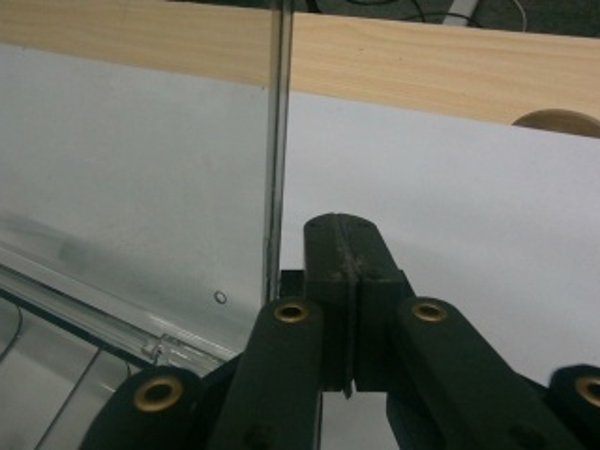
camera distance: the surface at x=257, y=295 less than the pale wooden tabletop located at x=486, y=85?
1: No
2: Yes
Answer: 2
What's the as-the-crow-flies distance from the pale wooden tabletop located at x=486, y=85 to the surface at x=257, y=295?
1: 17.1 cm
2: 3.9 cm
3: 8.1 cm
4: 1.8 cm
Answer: 1
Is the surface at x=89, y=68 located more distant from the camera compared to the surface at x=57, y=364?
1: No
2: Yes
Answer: 2
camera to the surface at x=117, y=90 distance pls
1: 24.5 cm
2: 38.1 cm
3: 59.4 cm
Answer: 1
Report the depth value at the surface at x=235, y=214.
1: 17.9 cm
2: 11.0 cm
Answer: 1
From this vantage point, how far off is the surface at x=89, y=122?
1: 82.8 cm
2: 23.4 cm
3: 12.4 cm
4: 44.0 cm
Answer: 2
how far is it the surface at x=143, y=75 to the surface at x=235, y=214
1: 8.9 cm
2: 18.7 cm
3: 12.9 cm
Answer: 3
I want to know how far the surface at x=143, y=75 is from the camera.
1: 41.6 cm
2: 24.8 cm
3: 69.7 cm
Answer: 2
